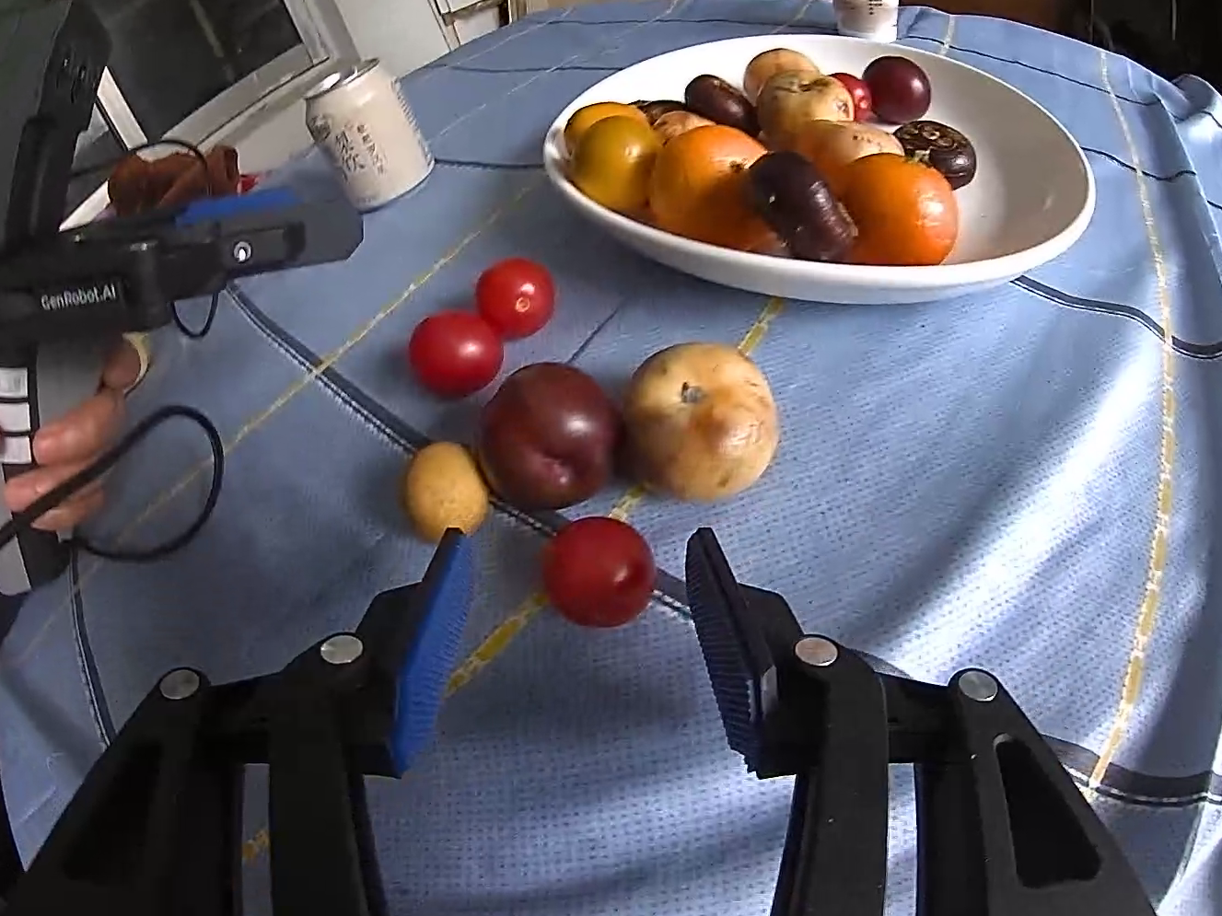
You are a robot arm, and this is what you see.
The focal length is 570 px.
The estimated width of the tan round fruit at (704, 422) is 39 mm.
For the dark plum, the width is 37 mm.
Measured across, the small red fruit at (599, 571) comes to 27 mm.
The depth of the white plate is 140 mm.
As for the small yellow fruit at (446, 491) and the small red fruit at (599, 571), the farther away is the small yellow fruit.
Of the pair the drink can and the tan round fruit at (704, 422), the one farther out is the drink can.
